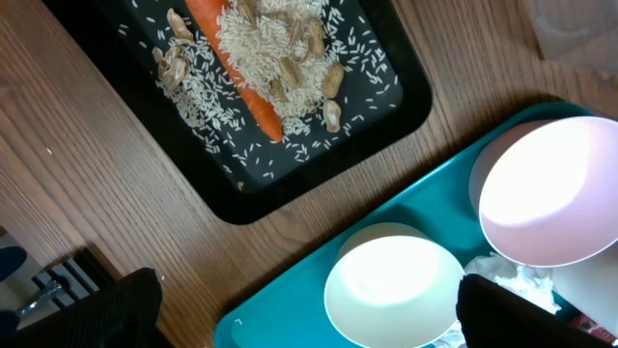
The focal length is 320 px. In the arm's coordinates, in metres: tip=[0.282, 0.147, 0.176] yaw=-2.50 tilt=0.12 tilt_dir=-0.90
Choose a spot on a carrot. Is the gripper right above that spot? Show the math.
Carrot: at (265, 112)
Going straight down, the gripper lands at: (310, 143)
Offset right in the picture ≈ -0.035 m
Offset up in the picture ≈ 0.028 m
Picture right, in the arm's axes = (cos(yaw), sin(yaw)) = (cos(-2.50), sin(-2.50)) = (-0.801, -0.598)
Picture up, in the arm's axes = (-sin(yaw), cos(yaw)) = (0.598, -0.801)
Move = offset right * picture right + offset up * picture up = -0.035 * (-0.801, -0.598) + 0.028 * (0.598, -0.801) = (0.045, -0.001) m
Target = tip + move = (0.282, 0.147) + (0.045, -0.001) = (0.327, 0.146) m
Length of the move = sqrt(0.045^2 + (-0.001)^2) = 0.045 m
Lined up (within 0.02 m)? 0.045 >= 0.02, so no
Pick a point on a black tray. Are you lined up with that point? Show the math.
Black tray: at (121, 58)
Going straight down, the gripper lands at: (310, 143)
Offset right in the picture ≈ -0.146 m
Offset up in the picture ≈ 0.067 m
Picture right, in the arm's axes = (cos(yaw), sin(yaw)) = (cos(-2.50), sin(-2.50)) = (-0.801, -0.598)
Picture up, in the arm's axes = (-sin(yaw), cos(yaw)) = (0.598, -0.801)
Move = offset right * picture right + offset up * picture up = -0.146 * (-0.801, -0.598) + 0.067 * (0.598, -0.801) = (0.157, 0.034) m
Target = tip + move = (0.282, 0.147) + (0.157, 0.034) = (0.439, 0.181) m
Length of the move = sqrt(0.157^2 + 0.034^2) = 0.161 m
Lined up (within 0.02 m)? 0.161 >= 0.02, so no
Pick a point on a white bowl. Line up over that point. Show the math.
White bowl: at (391, 290)
Going straight down, the gripper lands at: (310, 143)
Offset right in the picture ≈ 0.082 m
Offset up in the picture ≈ -0.146 m
Picture right, in the arm's axes = (cos(yaw), sin(yaw)) = (cos(-2.50), sin(-2.50)) = (-0.801, -0.598)
Picture up, in the arm's axes = (-sin(yaw), cos(yaw)) = (0.598, -0.801)
Move = offset right * picture right + offset up * picture up = 0.082 * (-0.801, -0.598) + (-0.146) * (0.598, -0.801) = (-0.153, 0.068) m
Target = tip + move = (0.282, 0.147) + (-0.153, 0.068) = (0.129, 0.215) m
Length of the move = sqrt((-0.153)^2 + 0.068^2) = 0.167 m
Lined up already (within 0.02 m)? 0.167 >= 0.02, so no
